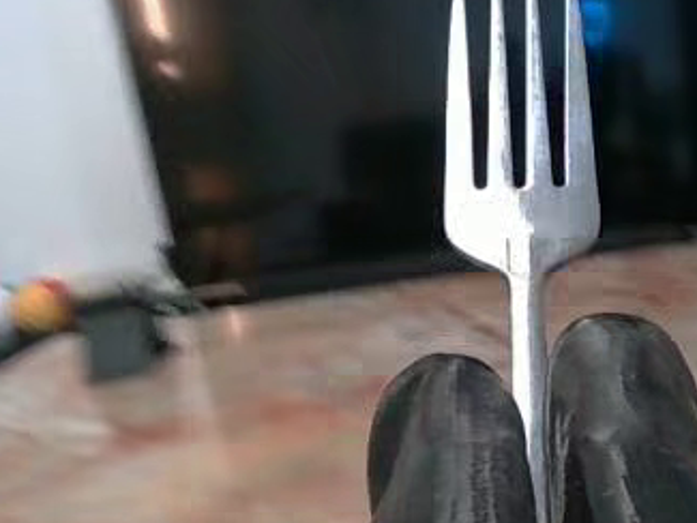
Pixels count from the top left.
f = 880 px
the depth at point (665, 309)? That's 709mm.
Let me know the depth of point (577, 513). It's about 70mm away.
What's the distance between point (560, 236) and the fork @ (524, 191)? Around 9mm.
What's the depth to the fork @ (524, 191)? 126mm, roughly.
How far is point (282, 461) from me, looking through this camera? 545mm.
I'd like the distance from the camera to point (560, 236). About 121mm from the camera.
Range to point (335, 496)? Around 483mm.
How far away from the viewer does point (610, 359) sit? The depth is 95mm.
